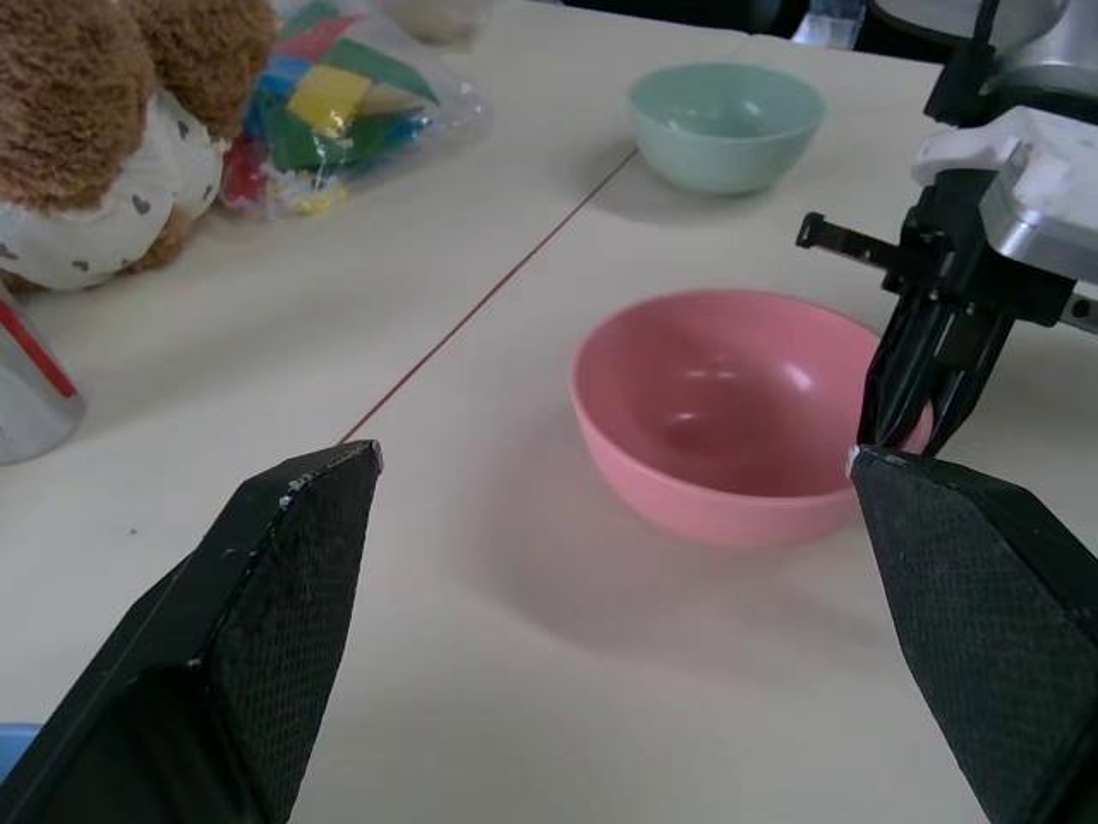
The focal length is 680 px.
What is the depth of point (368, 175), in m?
0.470
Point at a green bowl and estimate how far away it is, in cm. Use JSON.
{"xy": [752, 112], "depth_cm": 46.2}
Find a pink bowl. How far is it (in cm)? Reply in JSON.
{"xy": [717, 395], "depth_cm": 29.7}
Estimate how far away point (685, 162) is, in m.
0.418
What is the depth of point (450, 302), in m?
0.377
